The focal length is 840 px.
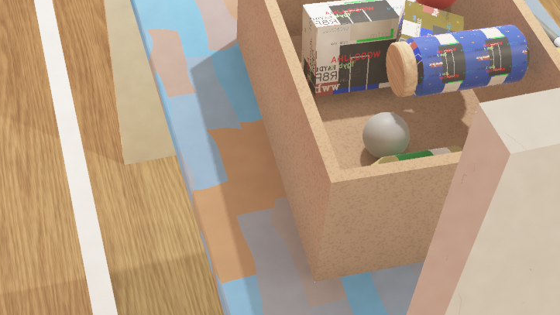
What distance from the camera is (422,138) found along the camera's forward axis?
1044 mm

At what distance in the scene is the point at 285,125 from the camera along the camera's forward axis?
92.8cm

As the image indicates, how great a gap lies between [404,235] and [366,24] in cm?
28.3

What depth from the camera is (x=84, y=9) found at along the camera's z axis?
7.515 ft

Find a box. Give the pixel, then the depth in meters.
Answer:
(349, 42), 1.026 meters

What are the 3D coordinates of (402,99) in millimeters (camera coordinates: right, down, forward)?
(160, -76, 1087)

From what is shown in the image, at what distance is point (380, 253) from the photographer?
890 millimetres

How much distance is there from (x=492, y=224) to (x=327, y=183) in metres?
0.531

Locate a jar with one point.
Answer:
[457, 61]

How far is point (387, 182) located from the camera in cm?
79.4

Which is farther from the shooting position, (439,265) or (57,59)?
(57,59)

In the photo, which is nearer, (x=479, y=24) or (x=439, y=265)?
(x=439, y=265)

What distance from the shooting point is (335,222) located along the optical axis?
82.4 centimetres

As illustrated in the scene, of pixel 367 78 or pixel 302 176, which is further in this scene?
pixel 367 78

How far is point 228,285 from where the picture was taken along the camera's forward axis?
891 mm

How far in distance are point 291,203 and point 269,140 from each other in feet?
0.343

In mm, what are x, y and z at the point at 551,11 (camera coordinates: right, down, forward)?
(792, -424, 2414)

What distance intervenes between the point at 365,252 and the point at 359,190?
114mm

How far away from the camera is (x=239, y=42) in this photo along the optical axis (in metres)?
1.132

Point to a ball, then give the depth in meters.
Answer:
(386, 135), 0.977 meters
